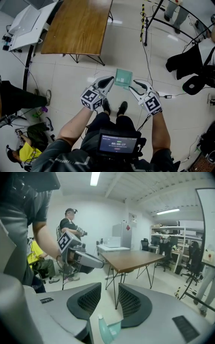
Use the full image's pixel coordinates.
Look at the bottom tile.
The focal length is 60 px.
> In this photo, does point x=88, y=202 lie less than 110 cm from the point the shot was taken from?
Nope.
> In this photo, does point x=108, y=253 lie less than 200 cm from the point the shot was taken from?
Yep.
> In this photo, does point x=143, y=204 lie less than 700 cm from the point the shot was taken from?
Yep.
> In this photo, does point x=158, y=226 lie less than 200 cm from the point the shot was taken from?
Nope.
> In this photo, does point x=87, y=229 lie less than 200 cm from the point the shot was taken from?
Nope.
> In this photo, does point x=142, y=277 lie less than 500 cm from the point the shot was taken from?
Yep.
